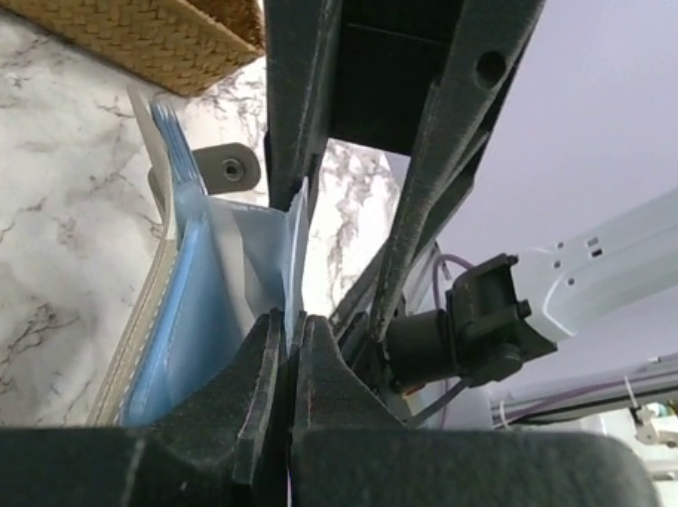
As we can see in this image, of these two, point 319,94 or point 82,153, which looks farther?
point 82,153

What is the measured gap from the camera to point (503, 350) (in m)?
0.453

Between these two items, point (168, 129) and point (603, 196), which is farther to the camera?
point (603, 196)

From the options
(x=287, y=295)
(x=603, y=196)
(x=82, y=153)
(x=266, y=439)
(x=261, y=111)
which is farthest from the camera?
(x=603, y=196)

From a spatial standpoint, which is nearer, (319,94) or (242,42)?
(319,94)

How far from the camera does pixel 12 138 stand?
248 mm

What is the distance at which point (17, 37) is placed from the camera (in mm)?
267

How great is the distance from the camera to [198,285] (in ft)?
0.439

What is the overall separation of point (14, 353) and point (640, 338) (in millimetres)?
767

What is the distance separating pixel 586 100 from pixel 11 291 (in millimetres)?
661

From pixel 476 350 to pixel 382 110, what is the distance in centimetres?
31.8

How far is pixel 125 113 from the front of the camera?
32.1 centimetres

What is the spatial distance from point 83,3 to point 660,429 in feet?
4.802

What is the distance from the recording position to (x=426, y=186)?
0.159m

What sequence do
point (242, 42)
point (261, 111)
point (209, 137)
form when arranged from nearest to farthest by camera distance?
point (242, 42) < point (209, 137) < point (261, 111)

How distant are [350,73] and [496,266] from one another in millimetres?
333

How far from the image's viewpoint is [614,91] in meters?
0.680

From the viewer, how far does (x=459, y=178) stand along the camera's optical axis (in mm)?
204

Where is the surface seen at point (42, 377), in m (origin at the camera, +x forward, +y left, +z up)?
(0.227, 0.119, -0.050)

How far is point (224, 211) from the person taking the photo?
0.147 metres

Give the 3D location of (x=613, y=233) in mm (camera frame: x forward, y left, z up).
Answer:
(420, -196, 14)

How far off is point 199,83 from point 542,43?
0.481 metres

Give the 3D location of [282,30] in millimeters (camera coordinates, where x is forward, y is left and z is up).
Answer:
(149, 15, 57)
